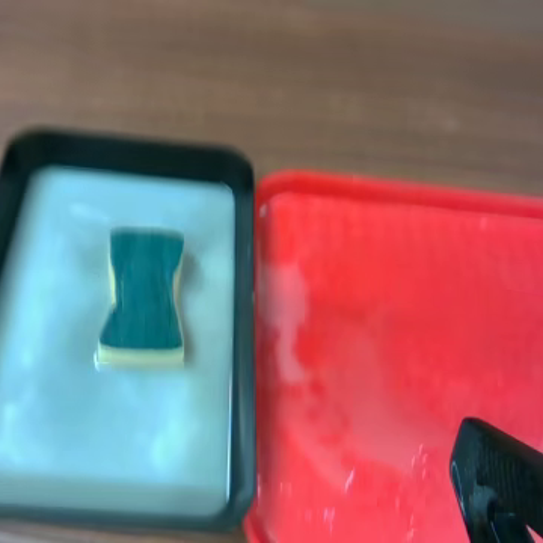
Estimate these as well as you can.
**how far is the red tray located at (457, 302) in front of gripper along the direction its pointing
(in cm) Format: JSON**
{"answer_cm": 26.1}

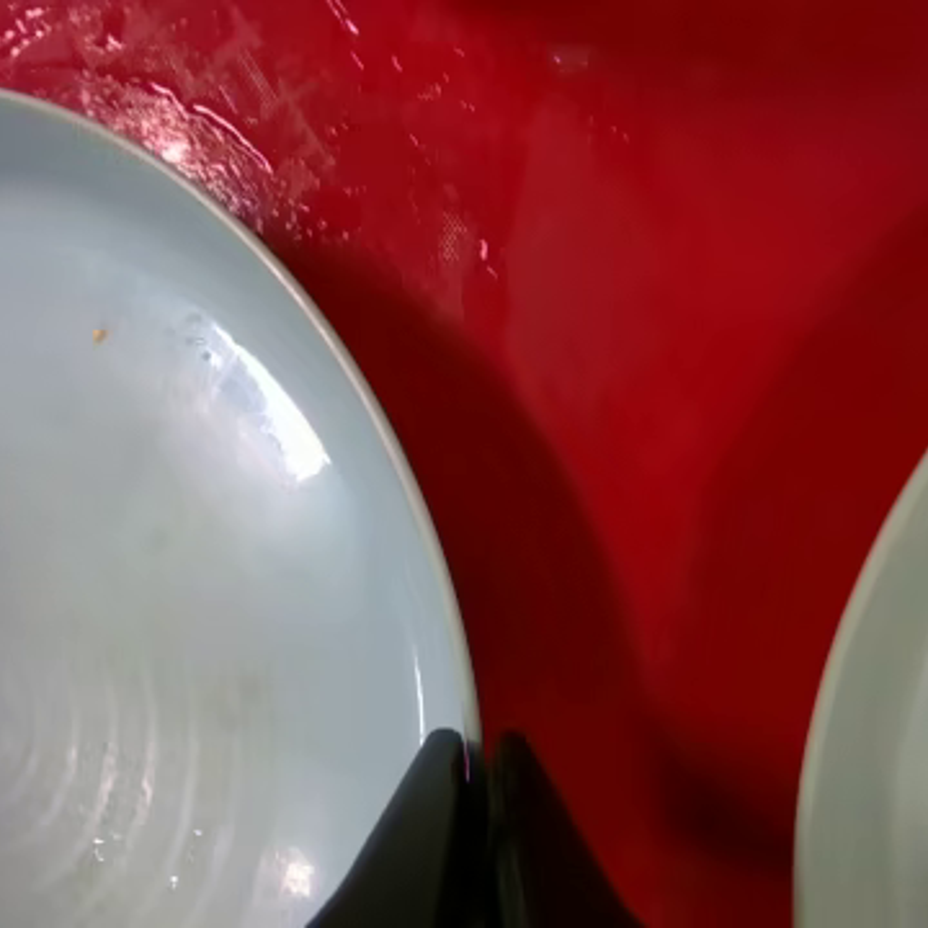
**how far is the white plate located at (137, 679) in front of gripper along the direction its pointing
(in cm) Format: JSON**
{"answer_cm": 2.9}

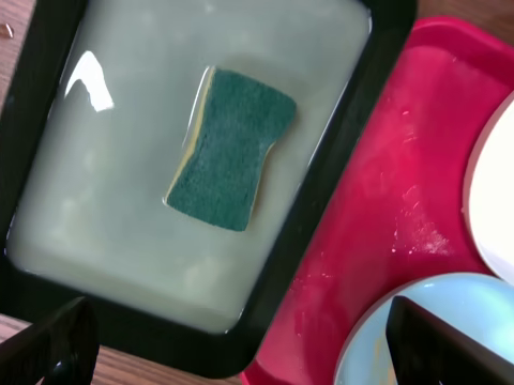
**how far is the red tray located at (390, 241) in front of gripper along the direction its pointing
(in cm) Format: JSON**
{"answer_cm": 14.9}

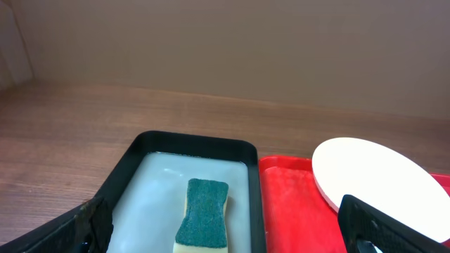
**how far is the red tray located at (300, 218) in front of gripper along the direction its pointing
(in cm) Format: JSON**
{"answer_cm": 14.5}

